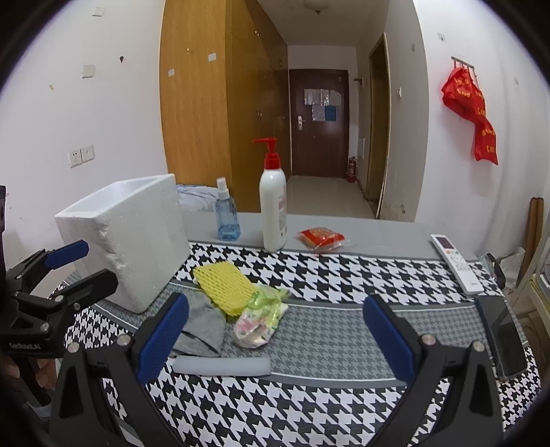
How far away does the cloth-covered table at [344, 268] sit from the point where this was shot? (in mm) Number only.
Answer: 336
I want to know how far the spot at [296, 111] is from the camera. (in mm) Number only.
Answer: 3270
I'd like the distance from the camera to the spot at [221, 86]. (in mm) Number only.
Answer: 1114
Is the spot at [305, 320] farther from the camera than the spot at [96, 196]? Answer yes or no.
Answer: No
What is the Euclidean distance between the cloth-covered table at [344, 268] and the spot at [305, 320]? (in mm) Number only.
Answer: 127
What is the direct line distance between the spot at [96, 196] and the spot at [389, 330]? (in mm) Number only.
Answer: 459
